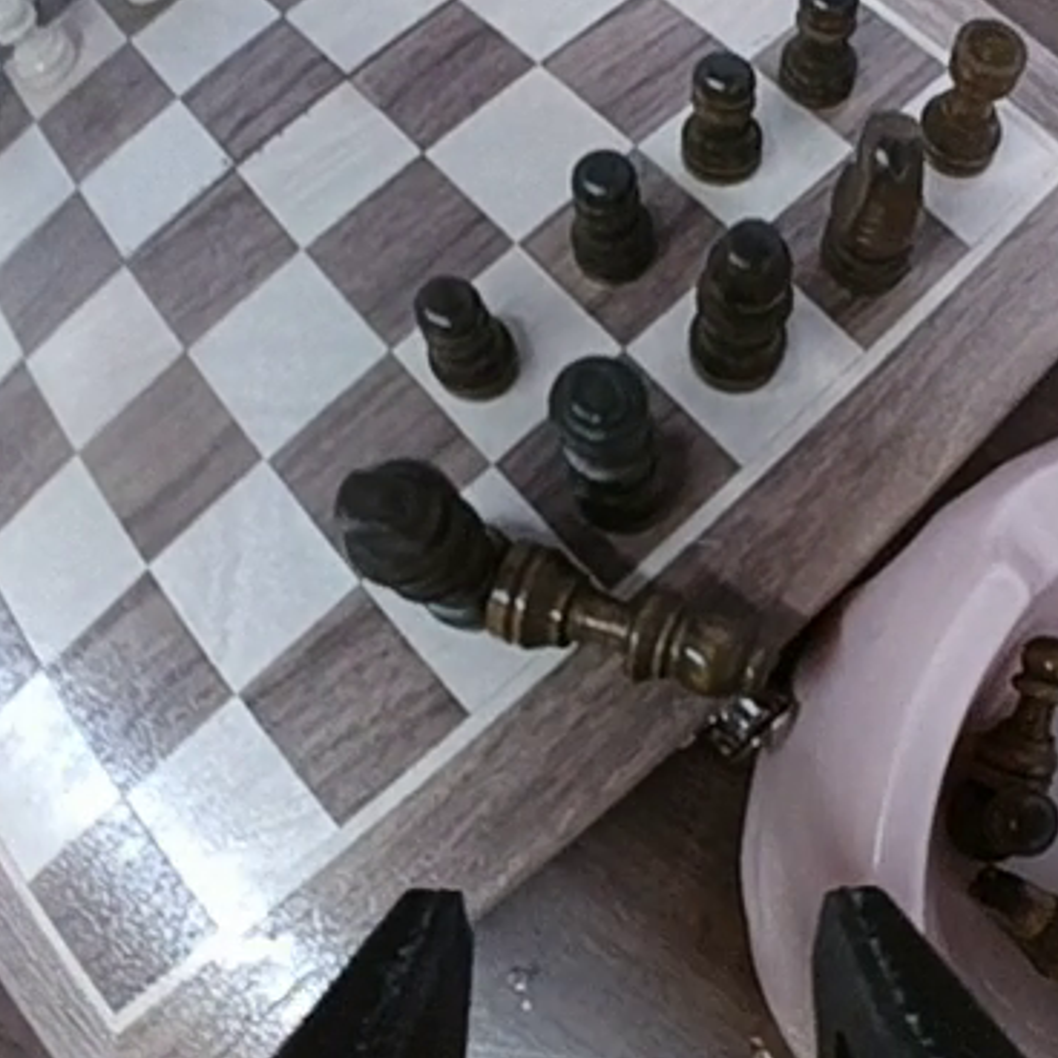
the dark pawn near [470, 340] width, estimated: 1.2 cm.
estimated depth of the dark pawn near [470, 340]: 15.2 cm.
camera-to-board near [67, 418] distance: 17.5 cm.
